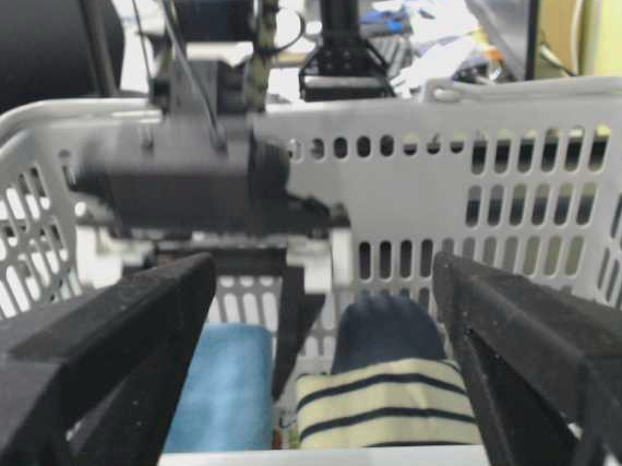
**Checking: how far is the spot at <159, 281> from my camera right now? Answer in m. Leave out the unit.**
0.130

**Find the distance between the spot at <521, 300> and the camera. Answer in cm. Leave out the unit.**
11.4

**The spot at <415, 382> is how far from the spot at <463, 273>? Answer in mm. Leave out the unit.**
238

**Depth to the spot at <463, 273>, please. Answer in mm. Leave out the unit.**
139

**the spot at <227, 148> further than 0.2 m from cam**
yes

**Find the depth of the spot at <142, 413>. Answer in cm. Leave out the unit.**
12.5

